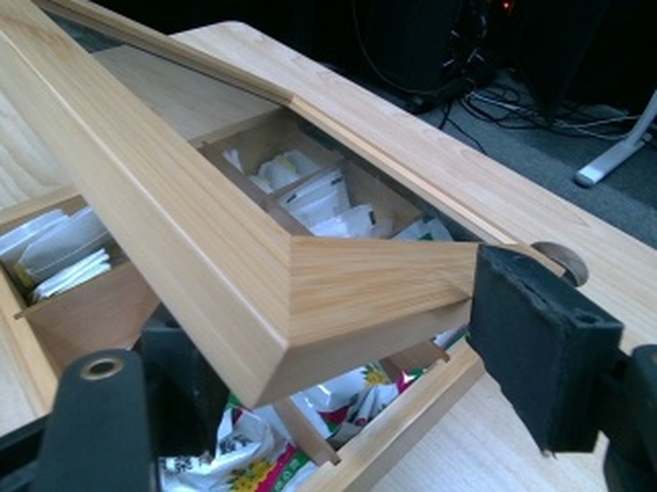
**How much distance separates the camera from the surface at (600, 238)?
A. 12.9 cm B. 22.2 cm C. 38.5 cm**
C

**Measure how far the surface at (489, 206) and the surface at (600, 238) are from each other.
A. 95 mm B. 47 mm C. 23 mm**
A

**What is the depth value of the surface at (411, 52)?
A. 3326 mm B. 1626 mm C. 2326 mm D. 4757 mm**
B

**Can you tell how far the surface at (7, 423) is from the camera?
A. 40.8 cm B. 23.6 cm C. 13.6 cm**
B

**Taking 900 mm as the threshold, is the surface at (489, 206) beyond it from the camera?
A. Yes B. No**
B

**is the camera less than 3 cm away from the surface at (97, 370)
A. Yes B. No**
B

